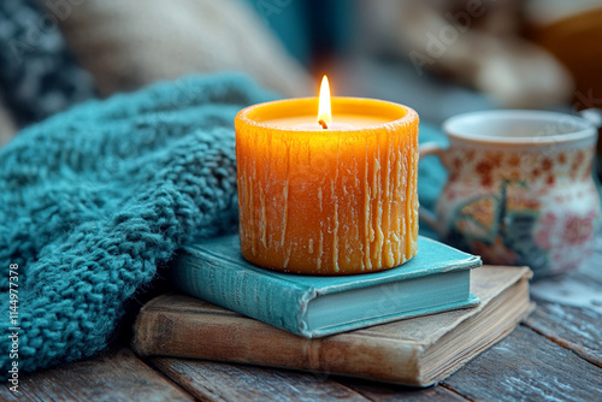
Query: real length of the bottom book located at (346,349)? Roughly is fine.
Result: 8 inches
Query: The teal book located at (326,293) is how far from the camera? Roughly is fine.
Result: 19 inches
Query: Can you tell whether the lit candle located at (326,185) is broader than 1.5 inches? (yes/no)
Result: yes
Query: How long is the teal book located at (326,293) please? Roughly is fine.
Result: 6 inches
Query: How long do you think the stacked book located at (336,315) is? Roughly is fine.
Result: 8 inches
